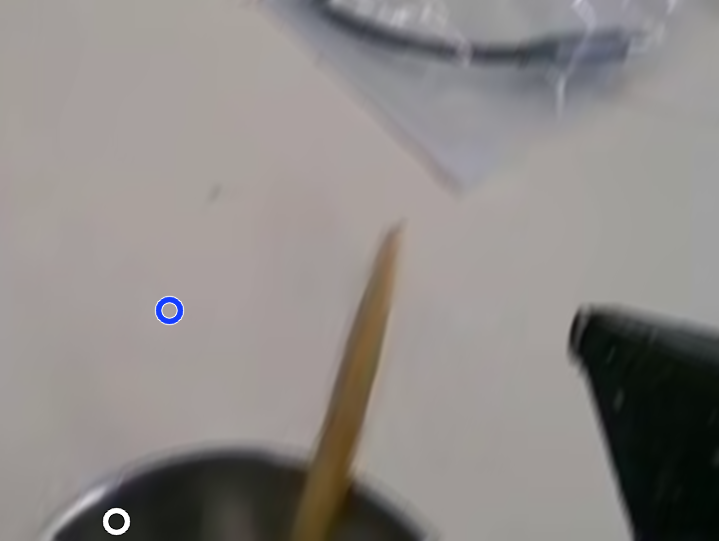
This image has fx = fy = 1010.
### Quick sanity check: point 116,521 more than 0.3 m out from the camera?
no

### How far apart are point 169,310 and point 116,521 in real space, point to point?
roughly 0.115 m

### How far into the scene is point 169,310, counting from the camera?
roughly 0.253 m

